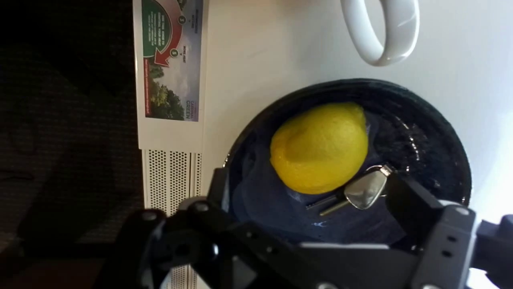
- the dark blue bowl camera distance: 23.1cm
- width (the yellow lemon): 6.8cm
